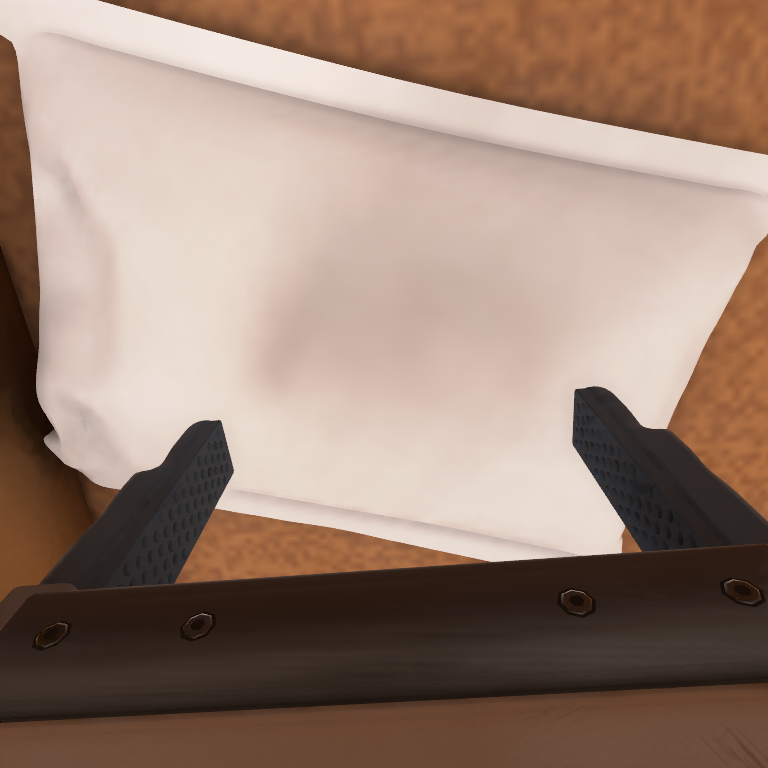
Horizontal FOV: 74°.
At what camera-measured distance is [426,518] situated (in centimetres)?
24.5

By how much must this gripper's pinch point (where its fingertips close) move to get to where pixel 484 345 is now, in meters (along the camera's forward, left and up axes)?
(0.034, -0.035, 0.030)

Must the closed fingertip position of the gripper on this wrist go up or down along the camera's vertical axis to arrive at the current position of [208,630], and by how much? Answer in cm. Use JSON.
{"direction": "down", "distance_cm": 1.8}

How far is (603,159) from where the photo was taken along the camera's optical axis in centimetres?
19.6

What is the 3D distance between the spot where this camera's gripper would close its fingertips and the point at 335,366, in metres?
0.048

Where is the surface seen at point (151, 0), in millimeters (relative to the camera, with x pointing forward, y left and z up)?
(195, 89, 147)

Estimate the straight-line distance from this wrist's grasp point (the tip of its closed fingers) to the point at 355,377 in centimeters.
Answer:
4.4

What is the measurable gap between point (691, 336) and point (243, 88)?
199 mm

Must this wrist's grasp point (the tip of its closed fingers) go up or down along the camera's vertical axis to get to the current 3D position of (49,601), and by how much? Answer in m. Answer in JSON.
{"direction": "down", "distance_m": 0.017}

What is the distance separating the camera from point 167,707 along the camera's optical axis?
5.9cm

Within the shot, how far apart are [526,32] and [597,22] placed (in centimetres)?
2.7

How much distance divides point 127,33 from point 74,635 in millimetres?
199

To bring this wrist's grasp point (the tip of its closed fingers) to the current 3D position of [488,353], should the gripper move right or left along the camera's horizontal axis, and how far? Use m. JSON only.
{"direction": "right", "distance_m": 0.037}

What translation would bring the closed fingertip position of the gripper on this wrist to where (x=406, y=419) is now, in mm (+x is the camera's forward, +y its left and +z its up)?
(46, -5, 1)

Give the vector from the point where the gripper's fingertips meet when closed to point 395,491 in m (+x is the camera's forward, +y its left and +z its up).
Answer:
(0.070, -0.001, -0.034)

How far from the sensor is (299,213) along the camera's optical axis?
18.4 cm

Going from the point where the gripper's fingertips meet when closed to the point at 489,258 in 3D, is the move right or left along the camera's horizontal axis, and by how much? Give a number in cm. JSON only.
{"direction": "right", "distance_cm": 3.5}

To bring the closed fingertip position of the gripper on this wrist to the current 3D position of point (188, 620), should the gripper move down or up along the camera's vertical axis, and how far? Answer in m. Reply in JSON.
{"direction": "down", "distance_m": 0.017}

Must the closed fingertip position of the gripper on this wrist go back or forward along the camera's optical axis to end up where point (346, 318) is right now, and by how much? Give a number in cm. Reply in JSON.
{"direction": "forward", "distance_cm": 2.9}

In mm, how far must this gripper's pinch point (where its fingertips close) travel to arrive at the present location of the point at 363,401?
44
